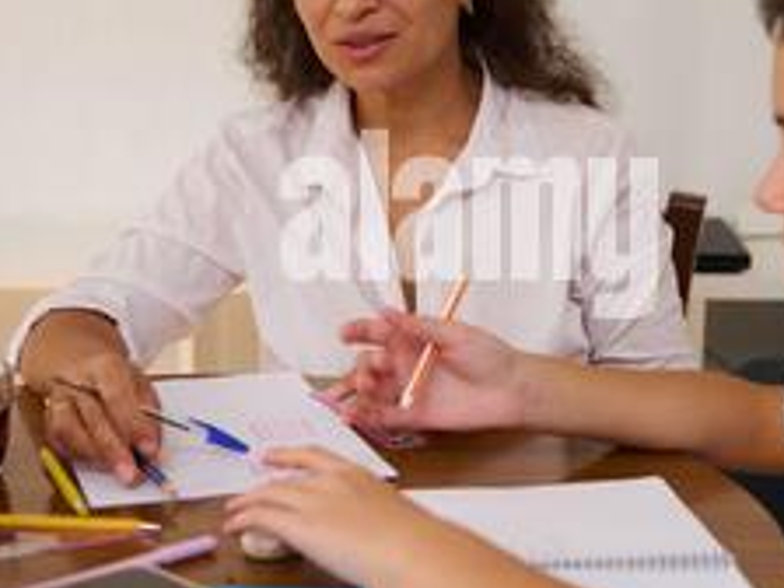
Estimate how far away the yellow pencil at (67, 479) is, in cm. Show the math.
Edges: (43, 445), (83, 514)
Actual size parallel to the image plane ≈ 5.6 cm
Apparent size = √((83 − 43)² + (514 − 445)²) = 80 px
Focal length ≈ 1550 px
Distance from the camera = focal length × actual size ÷ apparent size = 1550 × 5.6 ÷ 80 = 108.5 cm
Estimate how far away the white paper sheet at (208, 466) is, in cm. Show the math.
Edges: (76, 478), (370, 445)
Actual size parallel to the image plane ≈ 23.5 cm
Apparent size = √((370 − 76)² + (478 − 445)²) = 296 px
Distance from the camera = focal length × actual size ÷ apparent size = 1550 × 23.5 ÷ 296 = 123.1 cm
